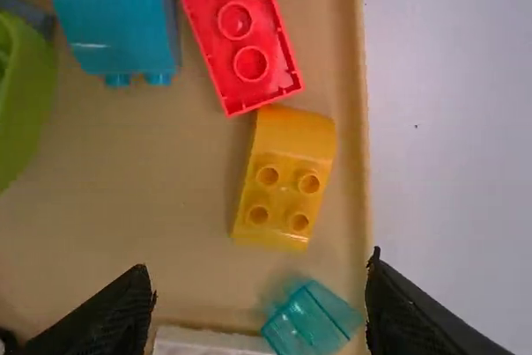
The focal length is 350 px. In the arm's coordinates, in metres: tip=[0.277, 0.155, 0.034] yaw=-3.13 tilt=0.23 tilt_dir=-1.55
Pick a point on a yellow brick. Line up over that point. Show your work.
Yellow brick: at (282, 180)
Where the gripper would land: (259, 220)
Error right in the picture ≈ 0.009 m
Error up in the picture ≈ 0.016 m
Picture right, in the arm's axes = (cos(yaw), sin(yaw)) = (cos(-3.13), sin(-3.13)) = (-1.000, -0.012)
Picture up, in the arm's axes = (-sin(yaw), cos(yaw)) = (0.012, -1.000)
Move = error right × picture right + error up × picture up = 0.009 × (-1.000, -0.012) + 0.016 × (0.012, -1.000) = (-0.009, -0.016) m
New position = tip + move = (0.277, 0.155) + (-0.009, -0.016) = (0.268, 0.139) m
Distance to move = √((-0.009)² + (-0.016)²) = 0.018 m
Already lined up (within 0.02 m)? 0.018 < 0.02, so yes
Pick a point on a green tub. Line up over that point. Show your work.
Green tub: at (17, 118)
Where the gripper would land: (259, 220)
Error right in the picture ≈ -0.076 m
Error up in the picture ≈ 0.043 m
Picture right, in the arm's axes = (cos(yaw), sin(yaw)) = (cos(-3.13), sin(-3.13)) = (-1.000, -0.012)
Picture up, in the arm's axes = (-sin(yaw), cos(yaw)) = (0.012, -1.000)
Move = error right × picture right + error up × picture up = -0.076 × (-1.000, -0.012) + 0.043 × (0.012, -1.000) = (0.077, -0.042) m
New position = tip + move = (0.277, 0.155) + (0.077, -0.042) = (0.354, 0.113) m
Distance to move = √(0.077² + (-0.042)²) = 0.088 m
Already lined up (within 0.02 m)? 0.088 ≥ 0.02, so no
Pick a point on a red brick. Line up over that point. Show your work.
Red brick: at (232, 21)
Where the gripper would land: (259, 220)
Error right in the picture ≈ -0.009 m
Error up in the picture ≈ 0.074 m
Picture right, in the arm's axes = (cos(yaw), sin(yaw)) = (cos(-3.13), sin(-3.13)) = (-1.000, -0.012)
Picture up, in the arm's axes = (-sin(yaw), cos(yaw)) = (0.012, -1.000)
Move = error right × picture right + error up × picture up = -0.009 × (-1.000, -0.012) + 0.074 × (0.012, -1.000) = (0.010, -0.074) m
New position = tip + move = (0.277, 0.155) + (0.010, -0.074) = (0.287, 0.081) m
Distance to move = √(0.010² + (-0.074)²) = 0.075 m
Already lined up (within 0.02 m)? 0.075 ≥ 0.02, so no
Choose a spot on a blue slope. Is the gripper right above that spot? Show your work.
Blue slope: at (114, 21)
Where the gripper would land: (259, 220)
Error right in the picture ≈ -0.044 m
Error up in the picture ≈ 0.072 m
Picture right, in the arm's axes = (cos(yaw), sin(yaw)) = (cos(-3.13), sin(-3.13)) = (-1.000, -0.012)
Picture up, in the arm's axes = (-sin(yaw), cos(yaw)) = (0.012, -1.000)
Move = error right × picture right + error up × picture up = -0.044 × (-1.000, -0.012) + 0.072 × (0.012, -1.000) = (0.045, -0.071) m
New position = tip + move = (0.277, 0.155) + (0.045, -0.071) = (0.322, 0.084) m
Distance to move = √(0.045² + (-0.071)²) = 0.084 m
Lined up (within 0.02 m)? 0.084 ≥ 0.02, so no
